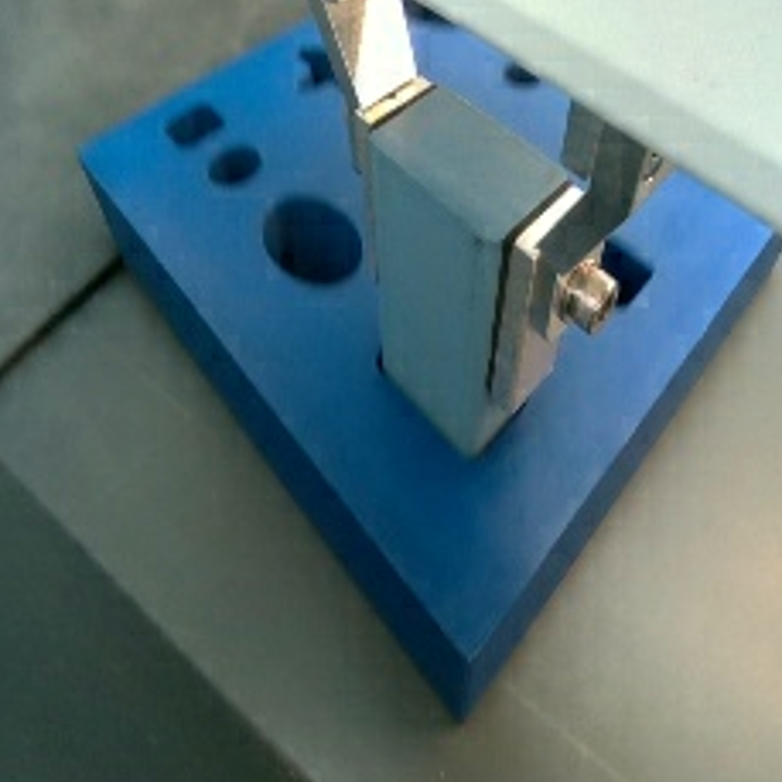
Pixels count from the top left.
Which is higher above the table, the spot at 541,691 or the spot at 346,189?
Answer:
The spot at 346,189 is higher.
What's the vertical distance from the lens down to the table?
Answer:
The camera is at 17.5 cm.
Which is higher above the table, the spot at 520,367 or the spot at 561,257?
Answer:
The spot at 561,257 is higher.
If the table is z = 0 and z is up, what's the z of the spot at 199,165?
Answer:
It's 4.9 cm up.
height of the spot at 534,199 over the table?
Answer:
Its height is 10.6 cm.
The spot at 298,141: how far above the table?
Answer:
Its height is 4.9 cm.
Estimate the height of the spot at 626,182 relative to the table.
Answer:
It's 11.9 cm up.
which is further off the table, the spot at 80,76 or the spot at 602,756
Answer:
The spot at 80,76 is higher.
